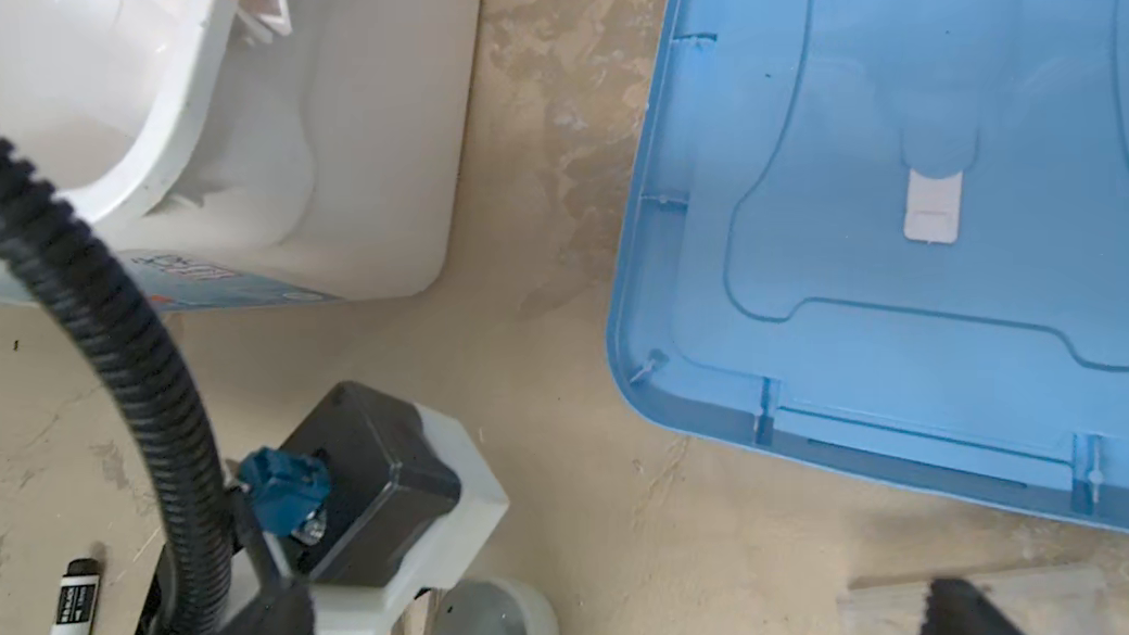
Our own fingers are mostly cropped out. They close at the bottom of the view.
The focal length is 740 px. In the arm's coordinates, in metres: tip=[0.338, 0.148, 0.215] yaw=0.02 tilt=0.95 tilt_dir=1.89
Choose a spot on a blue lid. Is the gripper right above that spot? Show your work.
Blue lid: at (994, 261)
Going straight down, the gripper lands at: (818, 591)
Offset right in the image ≈ 0.076 m
Offset up in the image ≈ 0.102 m
Image right, in the arm's axes = (cos(yaw), sin(yaw)) = (cos(0.02), sin(0.02)) = (1.000, 0.020)
Image up, in the arm's axes = (-sin(yaw), cos(yaw)) = (-0.020, 1.000)
Move = offset right · image right + offset up · image up = 0.076 · (1.000, 0.020) + 0.102 · (-0.020, 1.000) = (0.074, 0.104) m
New position = tip + move = (0.338, 0.148) + (0.074, 0.104) = (0.412, 0.252) m
Distance to move = √(0.074² + 0.104²) = 0.128 m
Lined up (within 0.02 m)? 0.128 ≥ 0.02, so no
